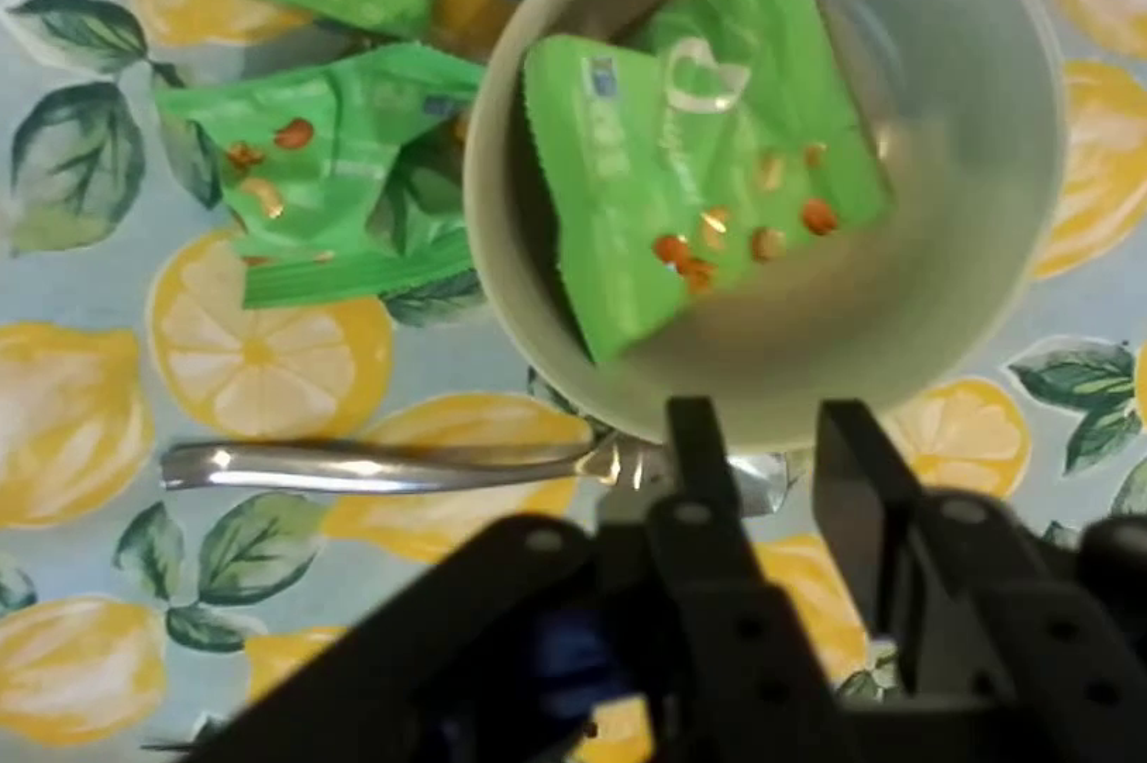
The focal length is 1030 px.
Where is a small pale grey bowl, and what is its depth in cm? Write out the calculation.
Pixel: (985, 197)
Opposite edges: (497, 47), (1028, 267)
Size in the image = √((1028 − 497)² + (267 − 47)²) = 575 px
Real size ≈ 14.1 cm
Depth = focal length × real size / size in the image = 1030 × 14.1 / 575 = 25.3 cm
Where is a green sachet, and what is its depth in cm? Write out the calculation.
Pixel: (654, 175)
Opposite edges: (635, 35), (756, 269)
Size in the image = √((756 − 635)² + (269 − 35)²) = 263 px
Real size ≈ 6.7 cm
Depth = focal length × real size / size in the image = 1030 × 6.7 / 263 = 26.2 cm
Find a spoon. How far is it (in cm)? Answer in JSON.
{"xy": [400, 466], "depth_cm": 34.3}
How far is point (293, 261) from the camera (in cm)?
30.2
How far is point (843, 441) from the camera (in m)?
0.156
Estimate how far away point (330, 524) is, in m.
0.360
